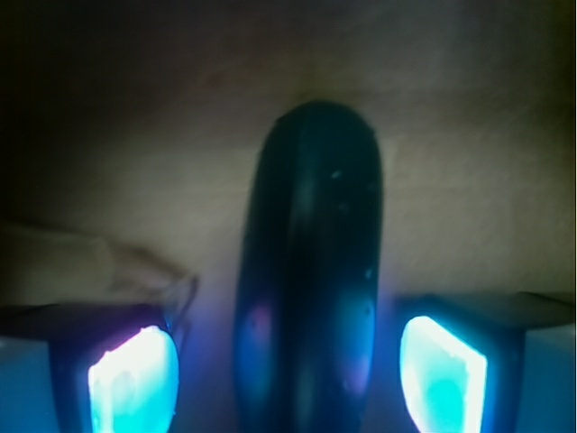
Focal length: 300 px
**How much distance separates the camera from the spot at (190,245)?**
Its depth is about 8.2 cm.

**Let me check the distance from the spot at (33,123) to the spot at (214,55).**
The distance is about 6.0 cm.

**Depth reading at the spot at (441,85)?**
Roughly 8.3 cm.

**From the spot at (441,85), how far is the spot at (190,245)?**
~8.5 cm

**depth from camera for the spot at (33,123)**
It's 8.6 cm away.

